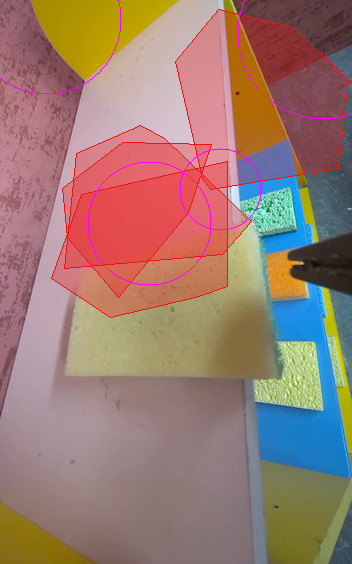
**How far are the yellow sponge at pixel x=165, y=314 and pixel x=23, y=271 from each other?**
approximately 24.8 cm

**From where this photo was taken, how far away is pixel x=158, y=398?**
approximately 14.7 cm

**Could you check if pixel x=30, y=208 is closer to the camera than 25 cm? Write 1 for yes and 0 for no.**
0

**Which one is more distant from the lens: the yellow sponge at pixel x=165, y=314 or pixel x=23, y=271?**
pixel x=23, y=271

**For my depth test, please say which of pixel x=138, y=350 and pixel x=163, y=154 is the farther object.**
pixel x=163, y=154

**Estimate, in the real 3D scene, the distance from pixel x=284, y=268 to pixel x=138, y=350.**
approximately 30.1 cm

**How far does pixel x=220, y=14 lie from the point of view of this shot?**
approximately 23.3 cm

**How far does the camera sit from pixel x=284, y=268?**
approximately 38.4 cm

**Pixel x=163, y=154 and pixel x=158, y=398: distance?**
approximately 18.0 cm

